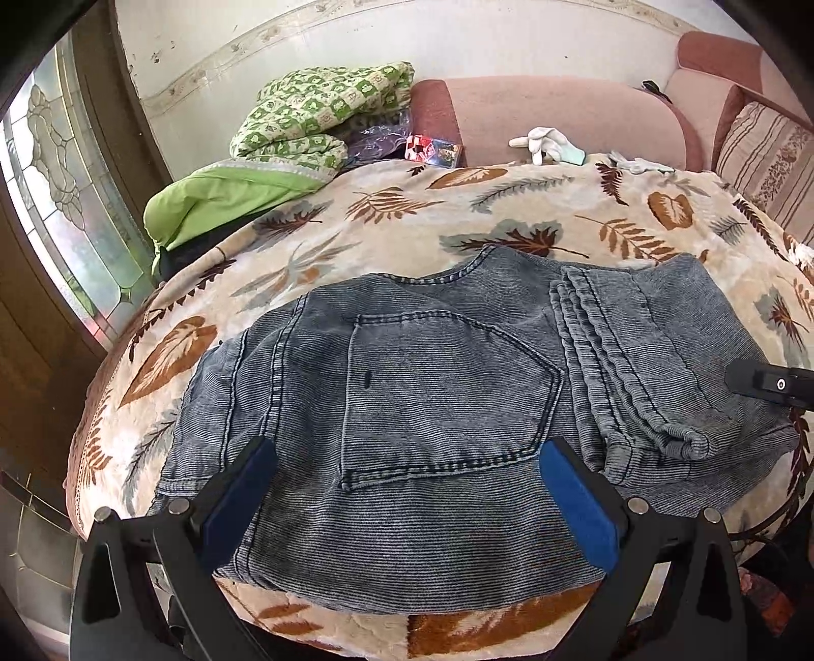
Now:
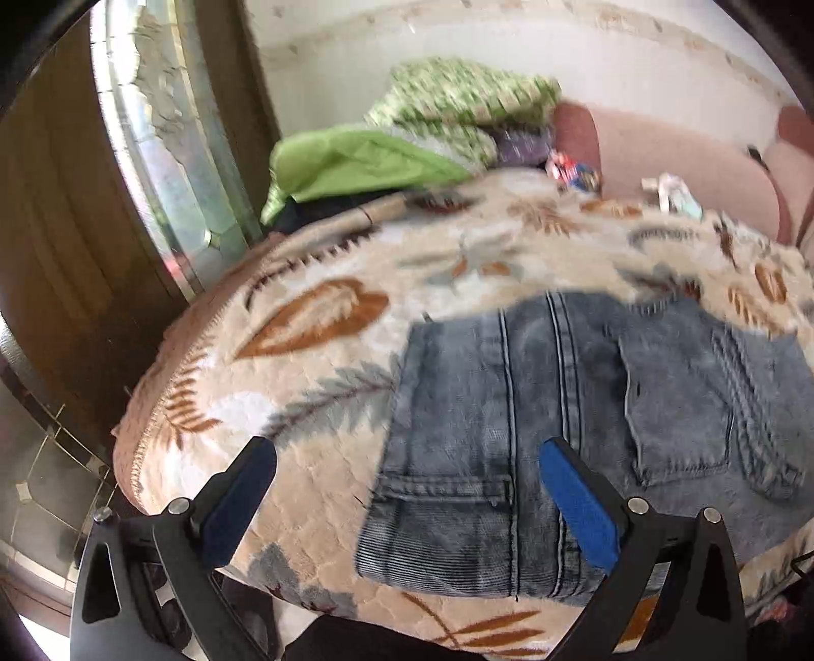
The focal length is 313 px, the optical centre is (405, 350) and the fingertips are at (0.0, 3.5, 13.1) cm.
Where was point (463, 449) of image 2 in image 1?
[194, 455]
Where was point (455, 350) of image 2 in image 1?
[208, 373]
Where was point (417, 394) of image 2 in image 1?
[184, 414]
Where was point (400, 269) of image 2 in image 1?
[235, 296]
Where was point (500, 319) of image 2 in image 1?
[243, 336]
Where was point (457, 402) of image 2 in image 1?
[198, 418]
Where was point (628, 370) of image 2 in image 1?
[352, 361]
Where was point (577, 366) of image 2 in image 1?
[285, 369]
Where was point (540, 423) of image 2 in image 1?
[250, 428]
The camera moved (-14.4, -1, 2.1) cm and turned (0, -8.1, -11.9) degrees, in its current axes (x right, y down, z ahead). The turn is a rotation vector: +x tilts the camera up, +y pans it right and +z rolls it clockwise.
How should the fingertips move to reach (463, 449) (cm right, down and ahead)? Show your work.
In image 1: (194, 455)
Lens distortion: too large to triangulate
Depth by eye ~ 14.6 cm
Right of the camera ~ 2.8 cm
Down from the camera ~ 4.8 cm
From the fingertips = (right, down, depth) - fingertips = (2.8, 4.8, 14.6) - (0.0, 3.5, 13.1) = (2.8, 1.3, 1.5) cm
If I closed now, would that point be between the fingertips? maybe
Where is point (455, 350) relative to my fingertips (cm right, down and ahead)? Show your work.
In image 1: (208, 373)
Lens distortion: too large to triangulate
Depth by eye ~ 18.9 cm
Right of the camera = (x - centre x) * depth / focal length = (455 - 405) * 18.9 / 313 = 3.0 cm
Down from the camera = (y - centre y) * depth / focal length = (350 - 350) * 18.9 / 313 = 0.0 cm
From the fingertips = (right, down, depth) - fingertips = (3.0, 0.0, 18.9) - (0.0, 3.5, 13.1) = (3.0, -3.5, 5.8) cm
If I closed now, would that point be between the fingertips? no
